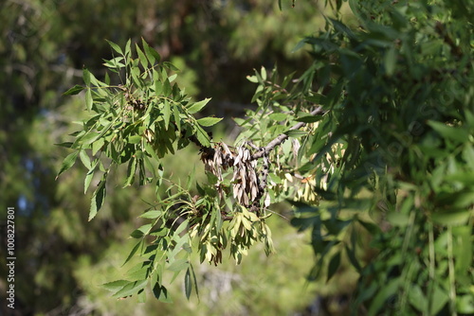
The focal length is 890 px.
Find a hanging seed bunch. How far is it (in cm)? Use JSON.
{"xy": [241, 172], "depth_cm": 107.5}
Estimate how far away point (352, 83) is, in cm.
85.1
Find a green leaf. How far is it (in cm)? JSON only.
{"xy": [98, 199], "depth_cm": 104.8}
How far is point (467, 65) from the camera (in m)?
0.884
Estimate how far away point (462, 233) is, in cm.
78.0
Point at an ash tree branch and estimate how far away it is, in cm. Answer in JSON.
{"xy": [282, 137], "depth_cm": 117.2}
